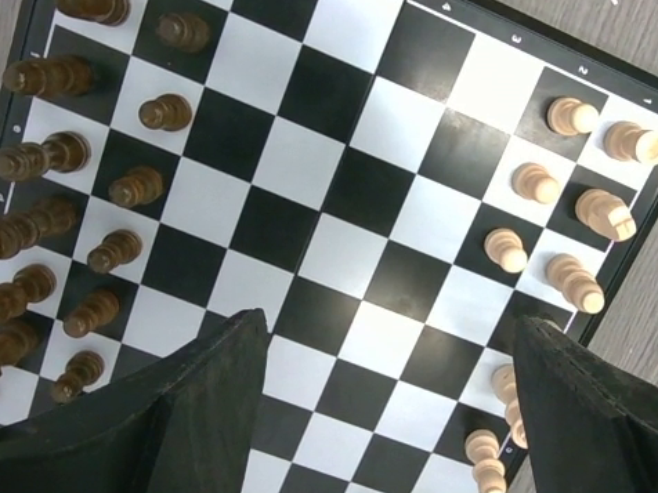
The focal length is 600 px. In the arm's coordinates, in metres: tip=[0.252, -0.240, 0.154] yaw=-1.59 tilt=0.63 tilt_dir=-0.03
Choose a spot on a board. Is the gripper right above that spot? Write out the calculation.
Board: at (365, 192)
Where the gripper would land: (388, 225)
Gap right in the picture ≈ -0.009 m
Gap up in the picture ≈ 0.015 m
Picture right, in the arm's axes = (cos(yaw), sin(yaw)) = (cos(-1.59), sin(-1.59)) = (-0.019, -1.000)
Picture up, in the arm's axes = (-sin(yaw), cos(yaw)) = (1.000, -0.019)
Move = gap right * picture right + gap up * picture up = -0.009 * (-0.019, -1.000) + 0.015 * (1.000, -0.019) = (0.015, 0.009) m
Target = tip + move = (0.252, -0.240) + (0.015, 0.009) = (0.267, -0.231) m
Length of the move = sqrt(0.015^2 + 0.009^2) = 0.017 m
Lined up (within 0.02 m)? 0.017 < 0.02, so yes
